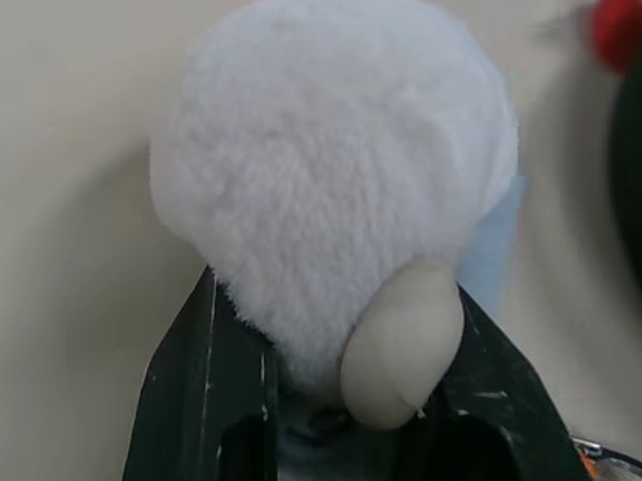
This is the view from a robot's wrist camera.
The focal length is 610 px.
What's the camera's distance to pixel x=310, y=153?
Roughly 7.2 cm
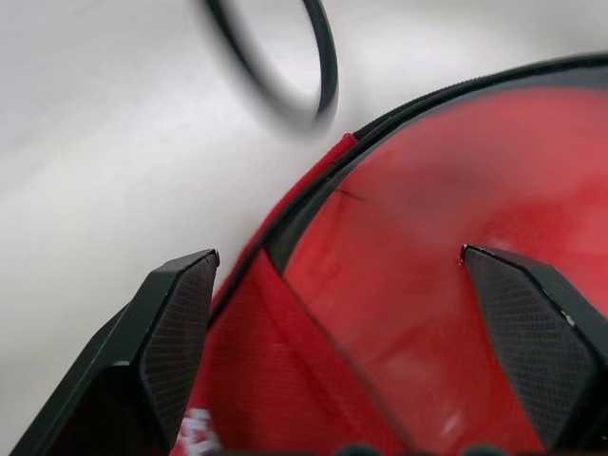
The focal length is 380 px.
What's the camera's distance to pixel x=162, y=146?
Roughly 15.7 cm
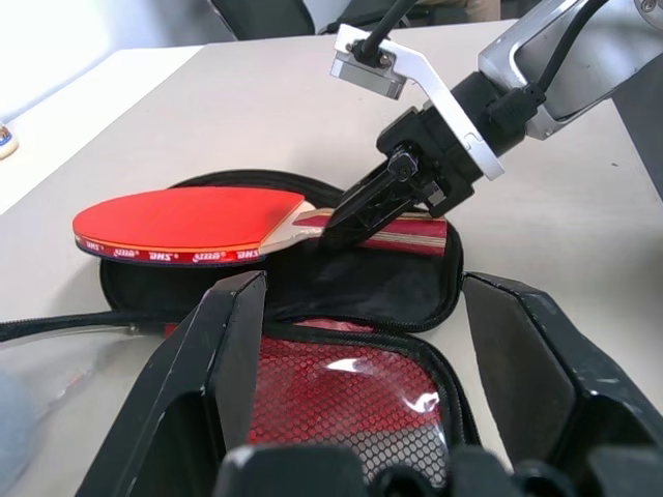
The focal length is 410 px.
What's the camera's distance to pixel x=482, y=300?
Roughly 9.4 cm
